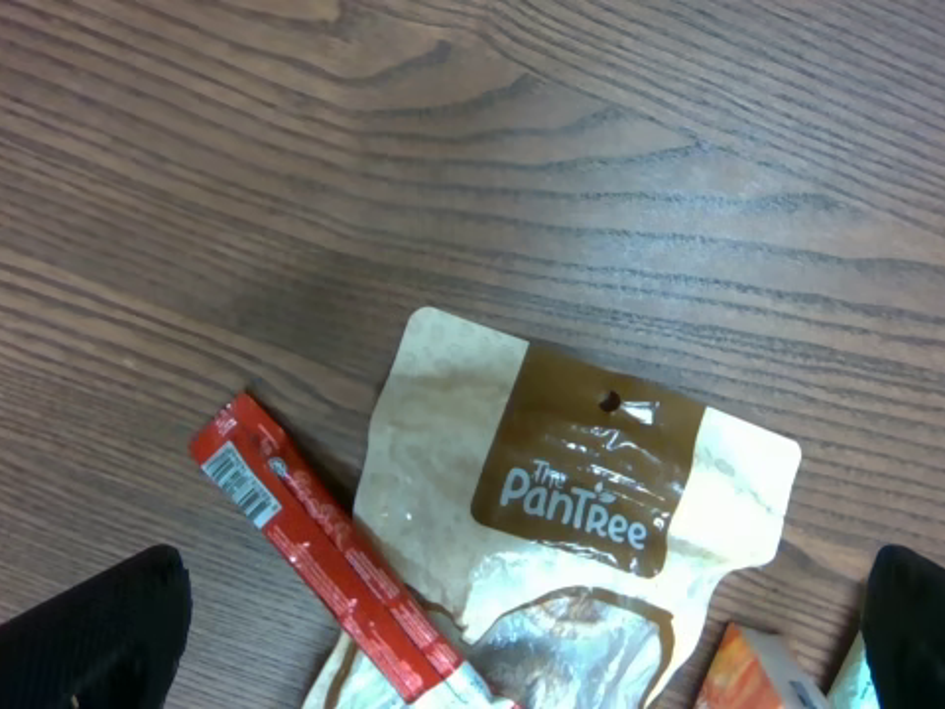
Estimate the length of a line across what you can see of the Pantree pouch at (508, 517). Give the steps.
Real size ≈ 13.6 cm
Edge pixels: (365, 466), (714, 590)
Size in the image = √((714 - 365)² + (590 - 466)²) = 370 px
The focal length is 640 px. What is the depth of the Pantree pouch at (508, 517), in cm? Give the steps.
Distance from the camera = focal length × real size / size in the image = 640 × 13.6 / 370 = 23.5 cm
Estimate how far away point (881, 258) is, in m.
0.232
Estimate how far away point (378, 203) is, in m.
0.225
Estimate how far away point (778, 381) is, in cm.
23.9
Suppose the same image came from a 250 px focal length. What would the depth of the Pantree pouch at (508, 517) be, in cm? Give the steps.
Distance from the camera = focal length × real size / size in the image = 250 × 13.6 / 370 = 9.2 cm
